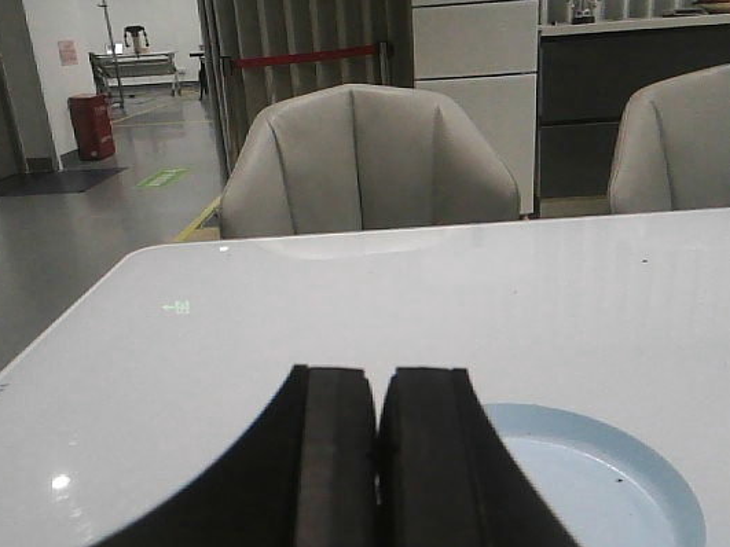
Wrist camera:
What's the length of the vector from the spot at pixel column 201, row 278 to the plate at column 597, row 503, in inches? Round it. 22 in.
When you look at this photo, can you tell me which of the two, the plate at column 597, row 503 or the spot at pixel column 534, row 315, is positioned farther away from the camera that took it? The spot at pixel column 534, row 315.
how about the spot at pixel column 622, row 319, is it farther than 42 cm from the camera Yes.
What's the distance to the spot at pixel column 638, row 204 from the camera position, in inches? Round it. 39 in.
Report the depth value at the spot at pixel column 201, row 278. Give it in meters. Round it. 0.81 m.
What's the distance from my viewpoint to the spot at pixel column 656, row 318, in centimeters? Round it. 61 cm.
